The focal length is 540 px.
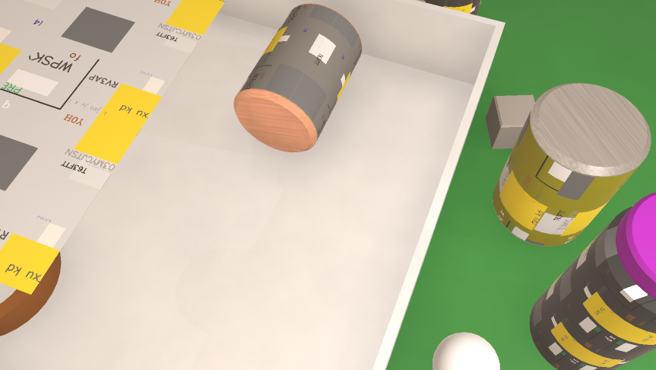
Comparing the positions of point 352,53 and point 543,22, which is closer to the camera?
point 352,53

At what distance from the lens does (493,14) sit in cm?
54.7

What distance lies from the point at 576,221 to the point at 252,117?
0.255 m

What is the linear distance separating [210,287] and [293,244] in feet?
0.229

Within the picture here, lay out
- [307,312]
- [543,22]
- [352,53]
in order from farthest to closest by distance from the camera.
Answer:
[543,22] > [352,53] > [307,312]

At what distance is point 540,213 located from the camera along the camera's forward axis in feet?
1.235

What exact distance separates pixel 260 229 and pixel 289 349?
3.83 inches

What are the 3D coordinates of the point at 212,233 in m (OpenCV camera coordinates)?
(-0.092, 0.038, 0.425)

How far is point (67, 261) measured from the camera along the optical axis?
416 mm

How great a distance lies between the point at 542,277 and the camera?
403 mm

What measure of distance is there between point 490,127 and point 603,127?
0.131m

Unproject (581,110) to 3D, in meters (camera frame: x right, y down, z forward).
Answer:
(0.162, -0.048, 0.344)

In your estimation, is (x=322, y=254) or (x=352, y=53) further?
(x=352, y=53)

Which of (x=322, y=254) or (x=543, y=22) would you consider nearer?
(x=322, y=254)

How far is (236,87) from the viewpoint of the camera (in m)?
0.502

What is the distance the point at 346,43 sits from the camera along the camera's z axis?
1.464 ft

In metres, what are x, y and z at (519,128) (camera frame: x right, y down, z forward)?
(0.156, -0.046, 0.436)

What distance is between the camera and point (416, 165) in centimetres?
45.3

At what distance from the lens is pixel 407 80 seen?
50.1 centimetres

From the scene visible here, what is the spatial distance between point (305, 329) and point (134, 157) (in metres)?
0.213

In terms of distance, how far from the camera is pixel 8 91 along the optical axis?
16.68 inches

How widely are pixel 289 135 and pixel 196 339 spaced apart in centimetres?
17.0

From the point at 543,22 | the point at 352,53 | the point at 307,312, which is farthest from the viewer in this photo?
the point at 543,22
